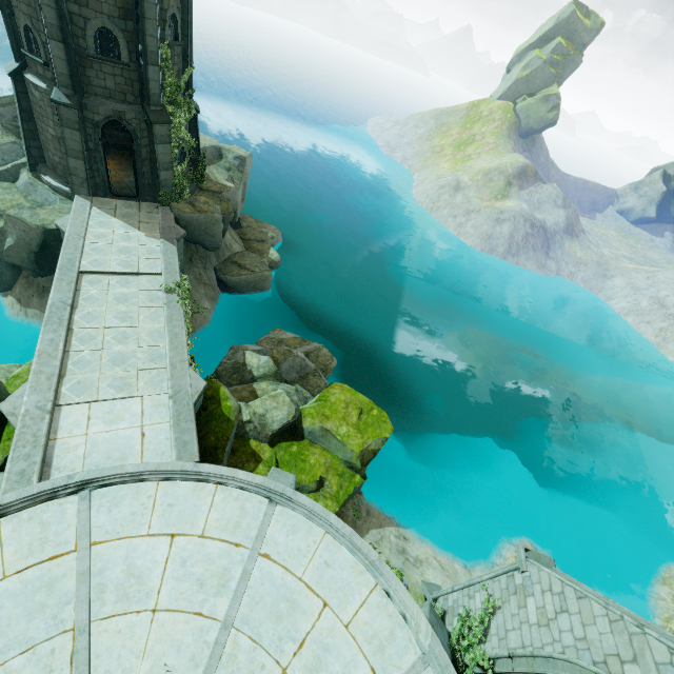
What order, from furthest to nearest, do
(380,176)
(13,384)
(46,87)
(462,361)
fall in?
(380,176)
(462,361)
(46,87)
(13,384)

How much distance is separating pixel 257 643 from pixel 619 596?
718 inches

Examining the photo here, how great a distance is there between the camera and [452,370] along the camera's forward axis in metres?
35.0

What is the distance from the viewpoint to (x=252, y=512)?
8945mm

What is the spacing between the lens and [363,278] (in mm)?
39688

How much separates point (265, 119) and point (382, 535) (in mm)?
82221

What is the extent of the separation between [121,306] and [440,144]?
59.0m

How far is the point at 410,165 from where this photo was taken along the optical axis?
5625 centimetres

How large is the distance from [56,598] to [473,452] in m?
20.3

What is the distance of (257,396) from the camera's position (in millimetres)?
14844

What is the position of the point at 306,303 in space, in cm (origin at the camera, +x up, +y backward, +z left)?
(350, -3556, 317)

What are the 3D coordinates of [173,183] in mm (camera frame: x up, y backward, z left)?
(7985, -17562, 8534)

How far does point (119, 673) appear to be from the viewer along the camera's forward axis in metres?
6.38

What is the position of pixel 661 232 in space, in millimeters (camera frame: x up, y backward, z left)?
(17325, -55719, -53716)

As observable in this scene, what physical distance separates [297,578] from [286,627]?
3.01 feet

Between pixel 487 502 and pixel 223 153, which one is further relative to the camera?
pixel 223 153

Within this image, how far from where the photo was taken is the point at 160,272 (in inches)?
560

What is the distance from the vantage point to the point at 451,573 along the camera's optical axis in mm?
13672

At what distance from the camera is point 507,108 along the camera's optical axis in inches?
2131

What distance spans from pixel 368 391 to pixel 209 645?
22.3 meters

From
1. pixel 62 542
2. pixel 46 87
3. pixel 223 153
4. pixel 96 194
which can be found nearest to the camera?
pixel 62 542

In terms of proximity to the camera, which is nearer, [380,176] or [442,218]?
[442,218]

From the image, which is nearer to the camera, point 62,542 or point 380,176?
point 62,542
